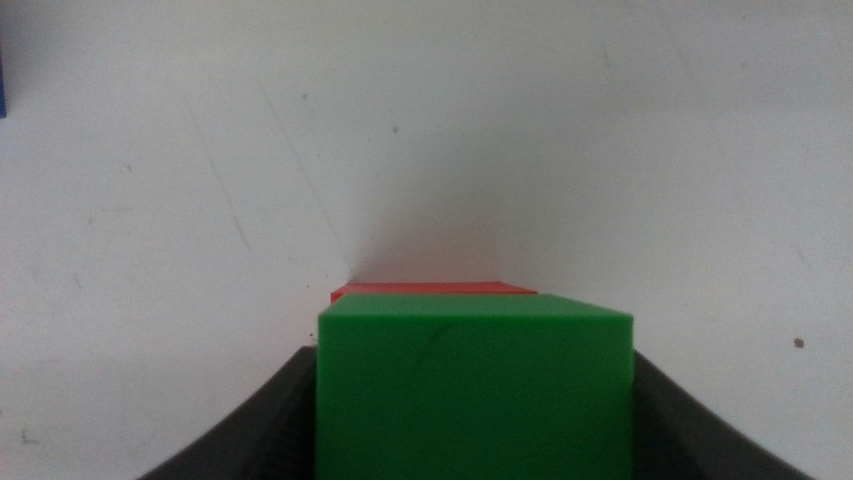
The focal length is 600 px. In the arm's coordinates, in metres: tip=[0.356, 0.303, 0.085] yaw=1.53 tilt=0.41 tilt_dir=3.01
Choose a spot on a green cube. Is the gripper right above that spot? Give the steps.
Green cube: pixel (475, 387)
Where the gripper would land: (460, 399)
Error right in the image ≈ 0.001 m
Error up in the image ≈ 0.007 m
Image right, in the arm's axes = (cos(yaw), sin(yaw)) = (cos(1.53), sin(1.53)) = (0.041, 0.999)
Image up, in the arm's axes = (-sin(yaw), cos(yaw)) = (-0.999, 0.041)
Move = error right × image right + error up × image up = 0.001 × (0.041, 0.999) + 0.007 × (-0.999, 0.041) = (-0.007, 0.001) m
Target = tip + move = (0.356, 0.303) + (-0.007, 0.001) = (0.349, 0.304) m
Distance to move = √((-0.007)² + 0.001²) = 0.007 m
Lined up (within 0.02 m)? 0.007 < 0.02, so yes
